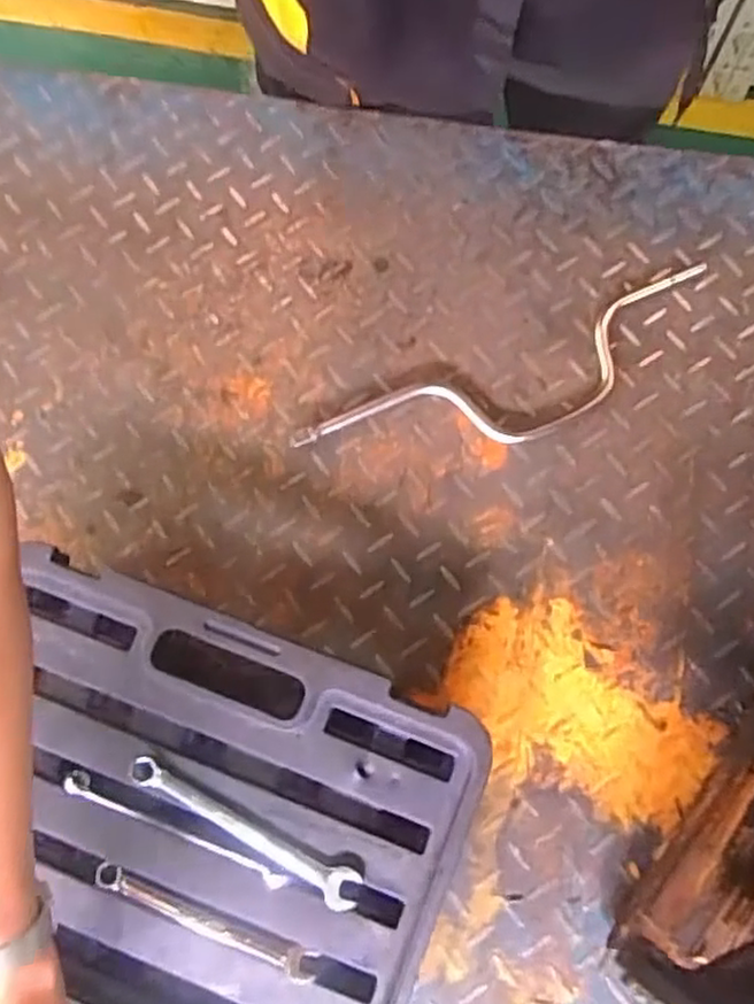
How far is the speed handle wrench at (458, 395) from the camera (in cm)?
63.8
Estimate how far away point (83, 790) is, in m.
0.53
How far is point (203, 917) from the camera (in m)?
0.52
